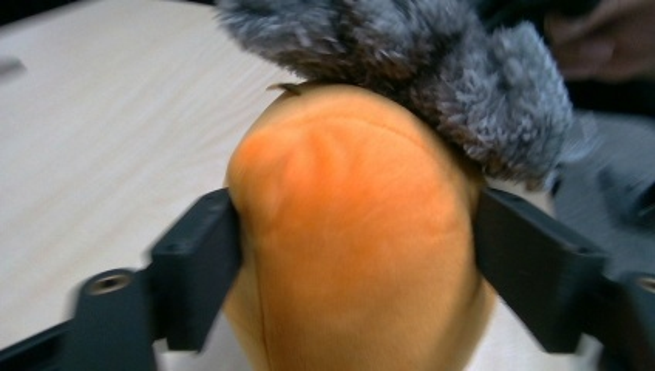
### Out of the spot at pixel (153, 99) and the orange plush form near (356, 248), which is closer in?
the orange plush form near (356, 248)

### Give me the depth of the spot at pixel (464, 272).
8.9 cm

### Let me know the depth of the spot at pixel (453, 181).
9.2 cm

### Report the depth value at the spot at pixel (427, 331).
8.4 cm

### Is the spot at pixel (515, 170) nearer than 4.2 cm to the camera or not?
no

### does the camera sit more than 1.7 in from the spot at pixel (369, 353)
yes

